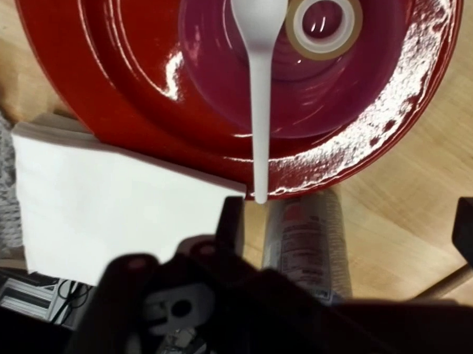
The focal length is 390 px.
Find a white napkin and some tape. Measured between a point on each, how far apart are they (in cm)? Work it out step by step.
White napkin: pixel (114, 203), depth ≈ 29.9 cm
Tape: pixel (322, 49), depth ≈ 23.6 cm
Offset across the image ≈ 18.4 cm
Depth offset = 29.9 - 23.6 = 6.3 cm
Straight-line distance = √(offset across the image² + depth offset²) = √(18.4² + 6.3²) = 19.4 cm
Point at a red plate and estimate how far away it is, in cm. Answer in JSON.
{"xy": [112, 62], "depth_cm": 25.6}
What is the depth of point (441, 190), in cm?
32.1
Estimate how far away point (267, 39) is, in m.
0.23
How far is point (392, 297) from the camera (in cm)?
41.0
